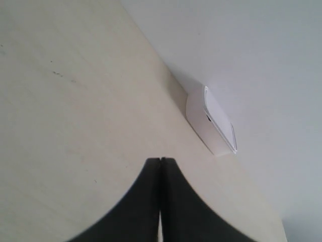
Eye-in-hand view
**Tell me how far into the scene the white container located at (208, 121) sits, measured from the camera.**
Maybe 0.632 meters.

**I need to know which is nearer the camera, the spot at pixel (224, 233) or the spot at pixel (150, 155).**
Should be the spot at pixel (224, 233).

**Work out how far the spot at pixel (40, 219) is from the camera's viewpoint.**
About 0.233 meters from the camera.

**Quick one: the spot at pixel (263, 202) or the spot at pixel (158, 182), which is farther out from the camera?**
The more distant is the spot at pixel (263, 202).

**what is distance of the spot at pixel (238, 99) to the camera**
Around 0.733 meters.

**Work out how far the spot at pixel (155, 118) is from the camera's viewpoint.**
0.507 meters or so.

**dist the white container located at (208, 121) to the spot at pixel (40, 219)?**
Best guess: 0.469 meters.

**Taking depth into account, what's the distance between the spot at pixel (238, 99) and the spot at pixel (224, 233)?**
Somewhere around 0.707 meters.

